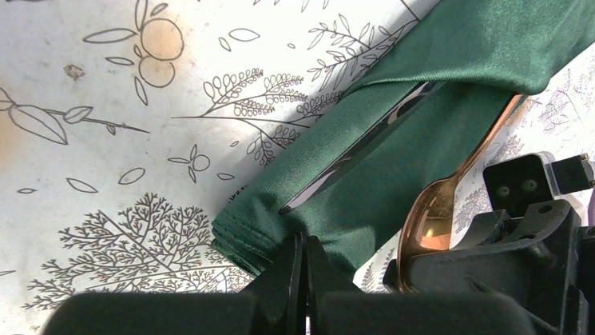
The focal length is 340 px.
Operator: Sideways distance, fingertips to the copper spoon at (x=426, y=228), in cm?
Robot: Right: 5.4 centimetres.
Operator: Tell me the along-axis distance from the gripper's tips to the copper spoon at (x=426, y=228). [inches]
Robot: Around 0.2 inches.
